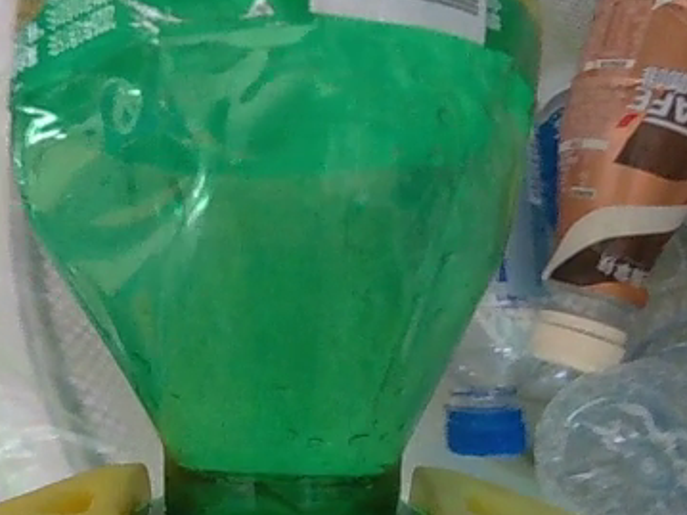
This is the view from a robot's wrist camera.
If depth keying removed only the more distant of the brown-labelled bottle near (657, 102) and the green bottle near (274, 161), would the green bottle near (274, 161) disappear from the picture?
No
An instruction says 'move ___ from the brown-labelled bottle near (657, 102) to reach the green bottle near (274, 161)' in the camera's view. Which word would make it wrong, right or left?
Right
Splitting the picture with one vertical line so the green bottle near (274, 161) and the brown-labelled bottle near (657, 102) land on different sides, which side gets the green bottle near (274, 161): left or right?
Left
